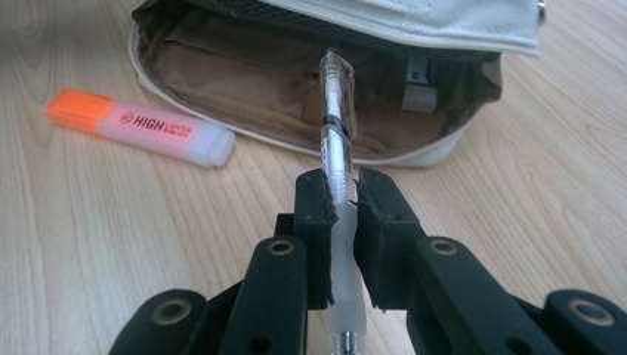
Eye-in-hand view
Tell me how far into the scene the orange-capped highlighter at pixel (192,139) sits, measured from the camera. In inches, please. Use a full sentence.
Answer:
From where the picture was taken, the orange-capped highlighter at pixel (192,139) is about 6.9 in away.
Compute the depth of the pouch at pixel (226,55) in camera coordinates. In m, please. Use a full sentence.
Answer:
The pouch at pixel (226,55) has a depth from the camera of 0.206 m.
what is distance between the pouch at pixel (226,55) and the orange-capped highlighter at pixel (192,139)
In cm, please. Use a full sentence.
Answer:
The distance from the pouch at pixel (226,55) to the orange-capped highlighter at pixel (192,139) is 6.7 cm.
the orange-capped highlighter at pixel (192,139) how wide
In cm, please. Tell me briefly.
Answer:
The orange-capped highlighter at pixel (192,139) measures 2.4 cm across.
